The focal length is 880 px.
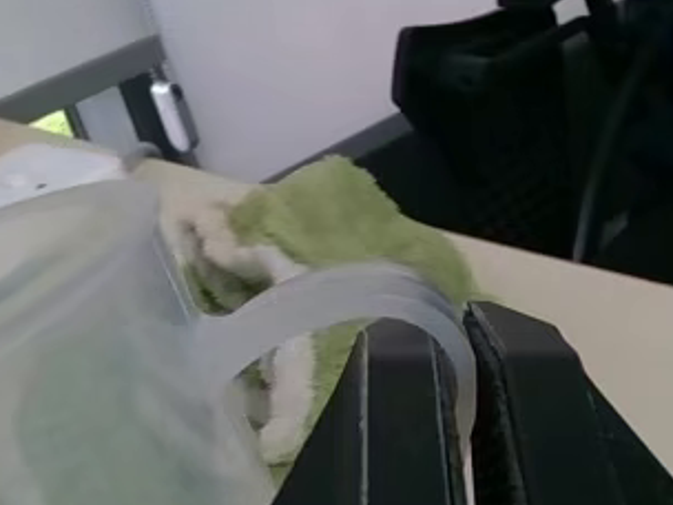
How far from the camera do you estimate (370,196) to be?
1.043ft

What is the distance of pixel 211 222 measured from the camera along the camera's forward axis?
30.8cm

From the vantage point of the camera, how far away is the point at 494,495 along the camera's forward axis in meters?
0.069

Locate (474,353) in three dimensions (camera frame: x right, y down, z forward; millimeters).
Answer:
(13, 10, 84)

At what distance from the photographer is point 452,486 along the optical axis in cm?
6.5

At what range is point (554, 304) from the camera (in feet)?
1.019

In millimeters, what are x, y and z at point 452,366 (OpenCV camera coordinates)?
(11, 11, 82)

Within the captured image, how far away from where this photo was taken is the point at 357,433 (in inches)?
2.75

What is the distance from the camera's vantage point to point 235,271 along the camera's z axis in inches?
11.29

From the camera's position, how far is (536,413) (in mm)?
71

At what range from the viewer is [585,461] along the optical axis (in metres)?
0.067
